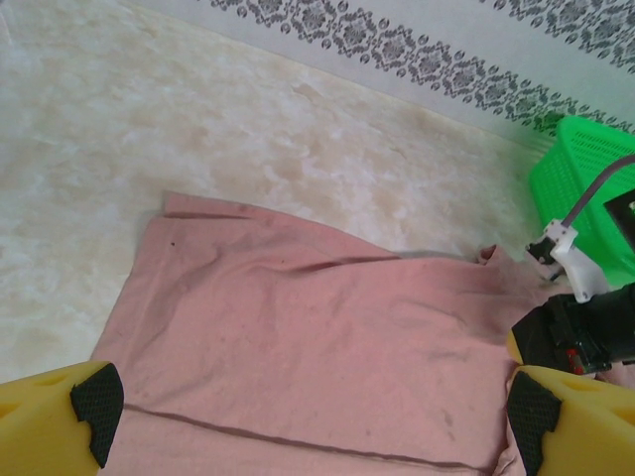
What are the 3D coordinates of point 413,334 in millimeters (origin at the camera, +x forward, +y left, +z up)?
(427, -112, -102)

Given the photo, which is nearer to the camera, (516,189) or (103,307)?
(103,307)

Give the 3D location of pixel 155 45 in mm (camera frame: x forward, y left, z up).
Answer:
(485, 195, 246)

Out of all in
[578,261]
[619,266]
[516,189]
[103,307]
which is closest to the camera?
[103,307]

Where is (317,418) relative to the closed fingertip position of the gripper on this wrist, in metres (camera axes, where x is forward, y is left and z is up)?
(0.258, -0.006, -0.126)

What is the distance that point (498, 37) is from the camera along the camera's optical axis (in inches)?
20.48

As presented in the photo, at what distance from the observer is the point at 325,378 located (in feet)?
1.22

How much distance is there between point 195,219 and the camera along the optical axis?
39.4 cm

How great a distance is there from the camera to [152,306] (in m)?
0.34

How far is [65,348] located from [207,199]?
18.7 cm

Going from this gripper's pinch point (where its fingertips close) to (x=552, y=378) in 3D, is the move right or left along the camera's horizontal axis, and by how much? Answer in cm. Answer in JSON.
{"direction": "right", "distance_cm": 5.0}

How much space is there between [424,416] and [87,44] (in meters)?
0.55

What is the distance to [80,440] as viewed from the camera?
3.15 inches

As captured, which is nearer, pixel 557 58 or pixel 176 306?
pixel 176 306

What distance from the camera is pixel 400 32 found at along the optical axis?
52.1cm

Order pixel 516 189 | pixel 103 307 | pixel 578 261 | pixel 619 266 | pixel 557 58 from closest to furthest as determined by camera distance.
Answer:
1. pixel 103 307
2. pixel 578 261
3. pixel 619 266
4. pixel 557 58
5. pixel 516 189

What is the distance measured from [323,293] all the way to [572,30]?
1.568ft

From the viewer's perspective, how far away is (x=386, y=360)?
40.1cm

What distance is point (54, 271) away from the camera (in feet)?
1.08

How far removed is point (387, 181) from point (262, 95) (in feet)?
0.66

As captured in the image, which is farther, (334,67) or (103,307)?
(334,67)

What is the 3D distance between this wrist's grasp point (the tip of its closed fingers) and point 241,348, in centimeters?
27.7

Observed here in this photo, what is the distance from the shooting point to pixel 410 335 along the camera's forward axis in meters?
0.42

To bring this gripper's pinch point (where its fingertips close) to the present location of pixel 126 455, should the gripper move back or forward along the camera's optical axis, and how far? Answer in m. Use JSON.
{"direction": "forward", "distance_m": 0.196}

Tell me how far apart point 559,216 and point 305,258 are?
0.39 meters

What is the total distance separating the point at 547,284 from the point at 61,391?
600 millimetres

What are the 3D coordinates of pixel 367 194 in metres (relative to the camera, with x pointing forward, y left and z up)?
(0.497, -0.072, 0.059)
